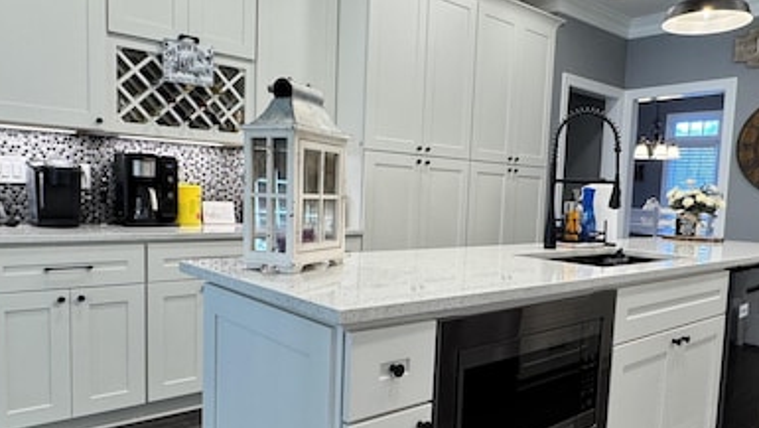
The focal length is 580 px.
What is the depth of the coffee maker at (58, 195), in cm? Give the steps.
Edge pixels: (55, 163), (55, 228)
True size ≈ 30.1 cm
Apparent size = 228 - 163 = 65 px
Distance = focal length * true size / apparent size = 580 * 30.1 / 65 = 268.6 cm
